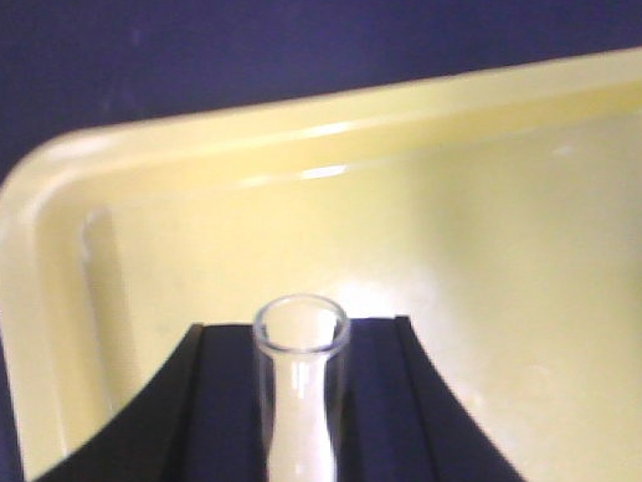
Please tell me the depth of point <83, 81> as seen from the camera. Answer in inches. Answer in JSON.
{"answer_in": 9.6}
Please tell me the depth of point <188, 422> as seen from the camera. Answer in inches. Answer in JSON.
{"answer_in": 3.4}
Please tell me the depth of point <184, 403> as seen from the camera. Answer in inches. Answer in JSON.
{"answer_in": 3.4}
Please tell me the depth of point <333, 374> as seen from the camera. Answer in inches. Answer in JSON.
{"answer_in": 3.8}
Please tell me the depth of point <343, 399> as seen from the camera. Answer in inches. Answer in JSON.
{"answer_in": 3.8}
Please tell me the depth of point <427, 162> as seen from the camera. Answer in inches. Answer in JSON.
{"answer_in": 10.7}
